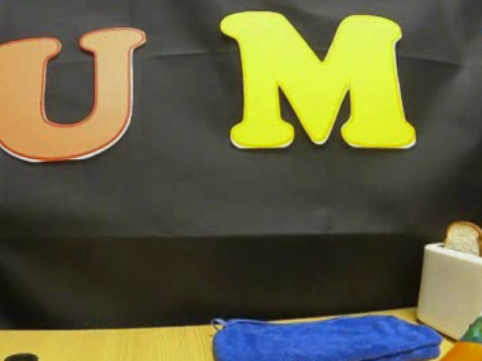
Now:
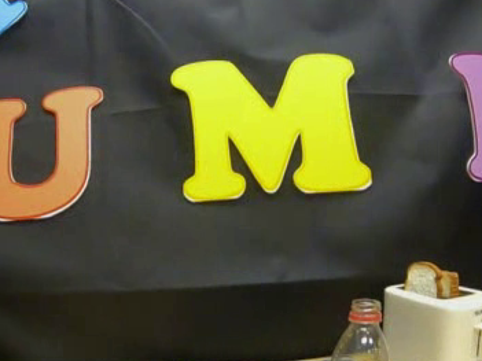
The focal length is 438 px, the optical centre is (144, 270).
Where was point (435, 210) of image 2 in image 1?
[471, 176]
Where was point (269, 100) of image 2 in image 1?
[319, 54]
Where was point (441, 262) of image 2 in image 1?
[481, 224]
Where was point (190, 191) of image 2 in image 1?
[237, 137]
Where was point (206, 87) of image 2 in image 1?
[257, 35]
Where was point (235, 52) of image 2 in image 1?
[285, 6]
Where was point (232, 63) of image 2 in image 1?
[283, 15]
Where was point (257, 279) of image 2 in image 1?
[304, 231]
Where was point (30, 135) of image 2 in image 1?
[66, 74]
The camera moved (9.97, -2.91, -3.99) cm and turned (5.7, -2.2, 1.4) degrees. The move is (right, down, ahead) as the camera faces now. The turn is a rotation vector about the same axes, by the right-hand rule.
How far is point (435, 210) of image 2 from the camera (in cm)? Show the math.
Match in image 1: (471, 176)
Lens distortion: too large to triangulate
Depth by eye ~ 66.4 cm
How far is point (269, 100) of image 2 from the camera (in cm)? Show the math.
Match in image 1: (319, 54)
Lens distortion: too large to triangulate
Depth by eye ~ 72.0 cm
